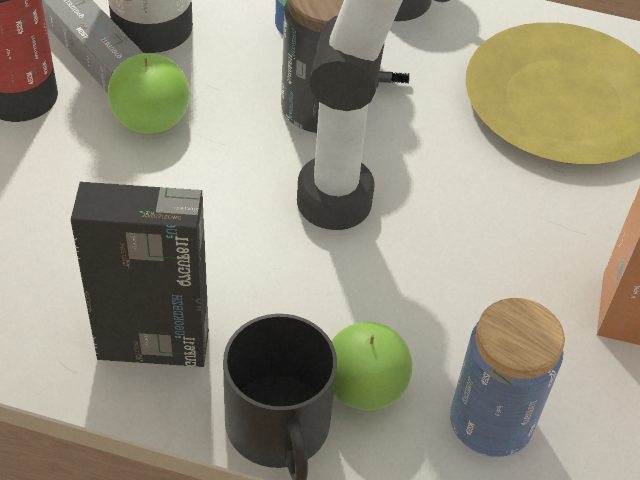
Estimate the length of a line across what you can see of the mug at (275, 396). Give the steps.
Physical size: about 12.3 cm
Edges: (267, 466), (285, 314)
Size in pixels = sqrt((285 - 267)^2 + (466 - 314)^2) = 153 px
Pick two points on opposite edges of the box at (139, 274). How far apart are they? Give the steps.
Physical size: about 9.5 cm
Edges: (81, 277), (205, 271)
Size in pixels = sqrt((205 - 81)^2 + (277 - 271)^2) = 124 px
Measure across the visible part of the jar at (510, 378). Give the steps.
Physical size: about 6.7 cm
Edges: (463, 363), (549, 391)
Size in pixels = sqrt((549 - 463)^2 + (391 - 363)^2) = 90 px
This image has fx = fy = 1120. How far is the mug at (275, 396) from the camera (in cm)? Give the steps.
Depth = focal length * physical size / size in pixels = 1120 * 12.3 / 153 = 90.0 cm
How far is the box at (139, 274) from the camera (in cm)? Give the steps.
Depth = focal length * physical size / size in pixels = 1120 * 9.5 / 124 = 85.8 cm
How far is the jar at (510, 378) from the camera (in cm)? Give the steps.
Depth = focal length * physical size / size in pixels = 1120 * 6.7 / 90 = 83.4 cm
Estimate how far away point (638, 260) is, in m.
0.906
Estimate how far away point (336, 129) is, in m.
0.968
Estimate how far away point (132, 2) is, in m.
1.144
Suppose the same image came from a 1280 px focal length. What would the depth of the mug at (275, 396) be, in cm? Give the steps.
Depth = focal length * physical size / size in pixels = 1280 * 12.3 / 153 = 102.9 cm
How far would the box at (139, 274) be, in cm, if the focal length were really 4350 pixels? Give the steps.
Depth = focal length * physical size / size in pixels = 4350 * 9.5 / 124 = 333.3 cm
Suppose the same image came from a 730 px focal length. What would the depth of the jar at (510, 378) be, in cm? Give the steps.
Depth = focal length * physical size / size in pixels = 730 * 6.7 / 90 = 54.3 cm
